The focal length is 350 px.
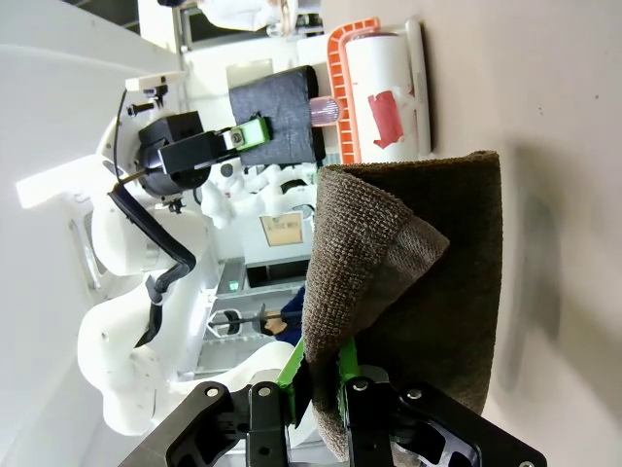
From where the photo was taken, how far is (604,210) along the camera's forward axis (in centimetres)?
10.2

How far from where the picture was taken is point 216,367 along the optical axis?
4.04 meters

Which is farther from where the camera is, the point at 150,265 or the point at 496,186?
the point at 150,265

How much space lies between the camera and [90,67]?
2444 mm

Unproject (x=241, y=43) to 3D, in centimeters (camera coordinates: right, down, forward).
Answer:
(-109.9, -311.8, 495.1)

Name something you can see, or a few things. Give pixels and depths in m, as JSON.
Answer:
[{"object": "cloth", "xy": [427, 283], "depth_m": 0.131}, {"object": "roller", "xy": [384, 93], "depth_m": 0.230}]

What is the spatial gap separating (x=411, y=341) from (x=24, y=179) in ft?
8.00

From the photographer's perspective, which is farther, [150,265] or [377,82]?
[150,265]

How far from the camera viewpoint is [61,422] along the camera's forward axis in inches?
62.80

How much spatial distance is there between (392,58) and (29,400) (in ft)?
7.44

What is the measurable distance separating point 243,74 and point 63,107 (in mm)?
3552

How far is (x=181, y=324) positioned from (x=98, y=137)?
7.586ft

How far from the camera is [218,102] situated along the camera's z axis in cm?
526.1

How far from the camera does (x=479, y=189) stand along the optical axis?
12.5cm

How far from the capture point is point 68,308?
2.00 metres

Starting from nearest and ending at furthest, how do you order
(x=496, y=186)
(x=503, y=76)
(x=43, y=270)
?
(x=496, y=186), (x=503, y=76), (x=43, y=270)

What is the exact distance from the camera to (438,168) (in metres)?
0.12

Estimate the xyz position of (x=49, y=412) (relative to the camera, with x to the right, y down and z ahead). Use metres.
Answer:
(-1.564, 1.022, 1.518)
